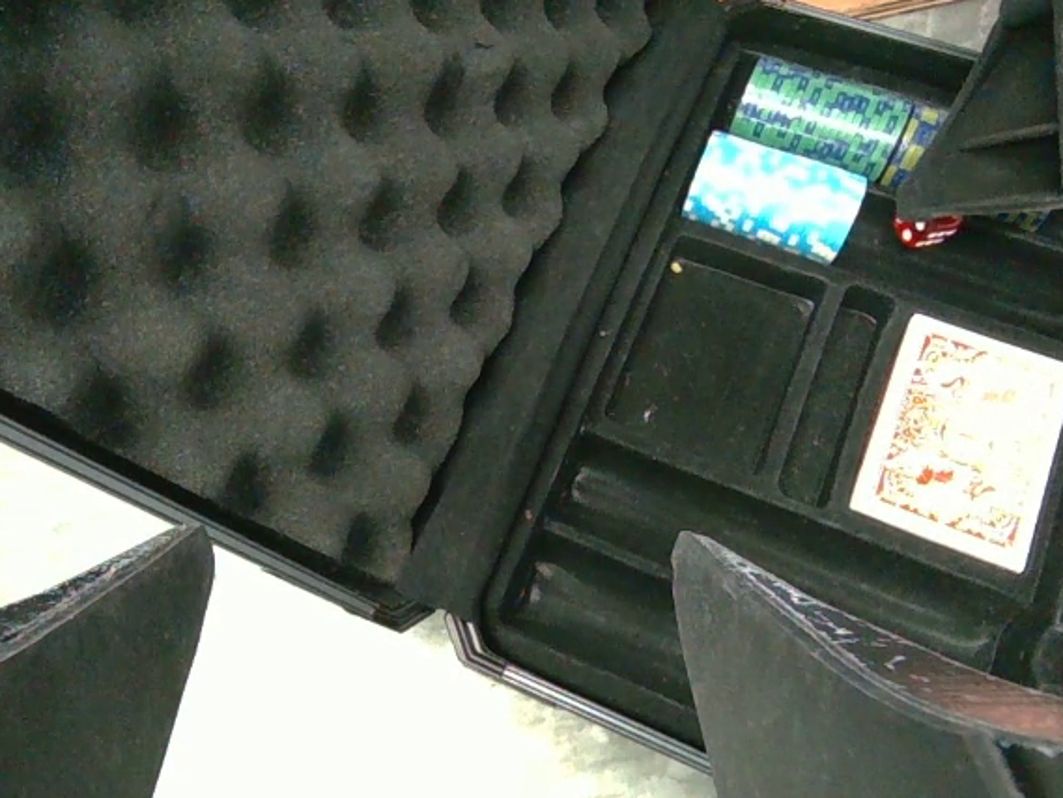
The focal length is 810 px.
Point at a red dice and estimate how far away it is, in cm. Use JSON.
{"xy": [921, 234], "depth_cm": 33.5}
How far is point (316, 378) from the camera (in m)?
0.26
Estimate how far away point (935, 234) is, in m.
0.34
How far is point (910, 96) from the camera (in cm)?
35.3
